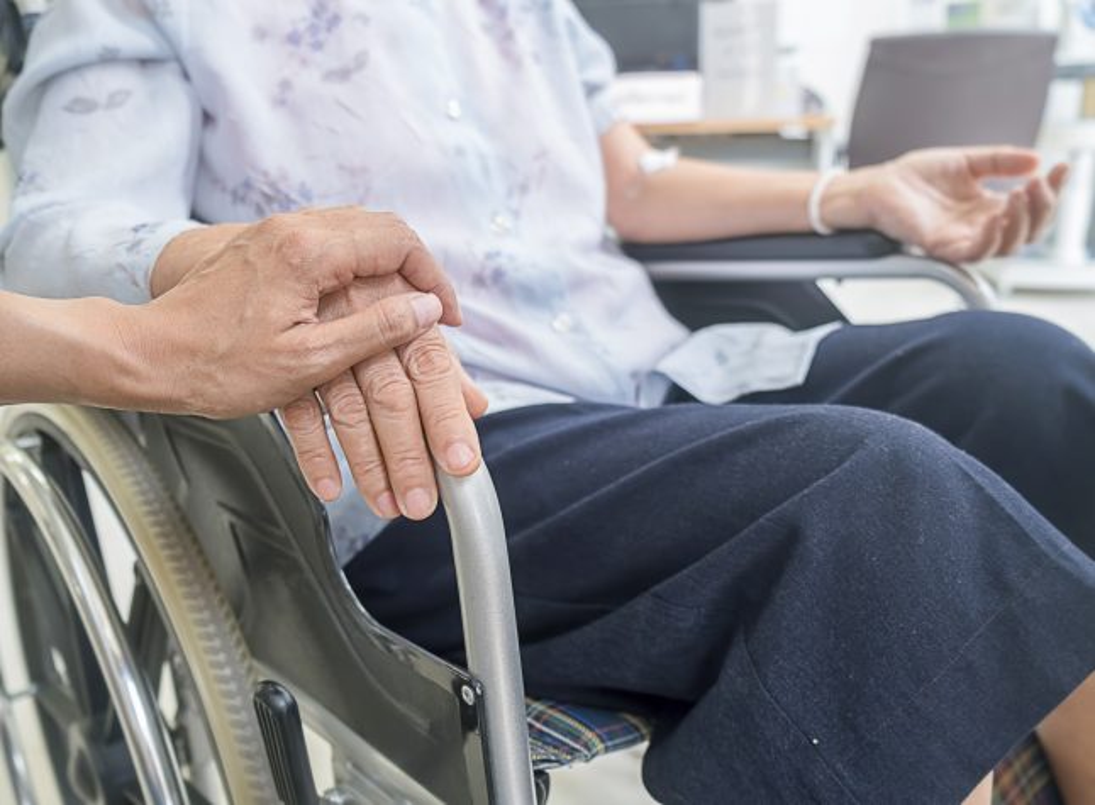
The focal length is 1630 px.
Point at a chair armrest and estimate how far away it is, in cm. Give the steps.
Pixel: (804, 261)
Edge pixels: (624, 251), (983, 278)
Span in the image = √((983 − 624)² + (278 − 251)²) = 360 px
Physical span ≈ 31.0 cm
Depth = focal length × physical span / span in the image = 1630 × 31.0 / 360 = 140.4 cm
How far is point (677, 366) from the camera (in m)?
1.340
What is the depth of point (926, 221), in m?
1.389
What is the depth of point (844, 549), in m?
0.984
